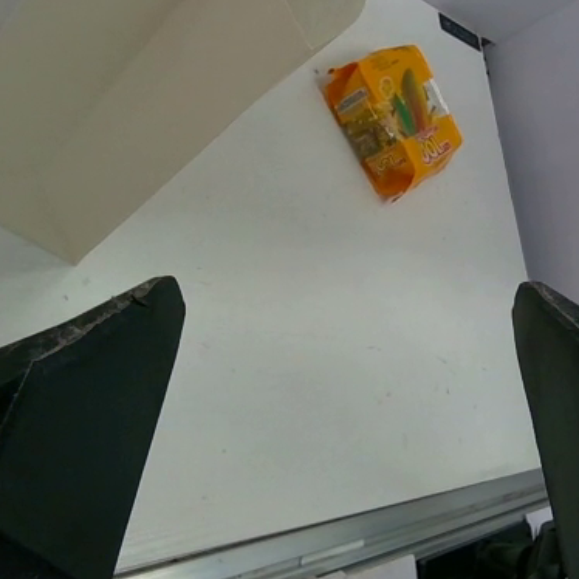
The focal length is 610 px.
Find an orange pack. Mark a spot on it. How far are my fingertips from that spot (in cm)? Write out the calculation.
Where the fingertips would meet: pixel (344, 294), depth ≈ 14.9 cm
Orange pack: pixel (389, 110), depth ≈ 69.8 cm
Forward = object depth - fingertip depth = 69.8 - 14.9 = 54.9 cm
Right of the fingertips ≈ 3.2 cm
Down from the fingertips ≈ -14.9 cm
Total distance = √(forward² + right² + down²) = √(54.9² + 3.2² + (-14.9)²) = 57.0 cm
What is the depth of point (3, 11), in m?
0.47
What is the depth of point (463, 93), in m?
0.95
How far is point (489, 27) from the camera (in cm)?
104.3
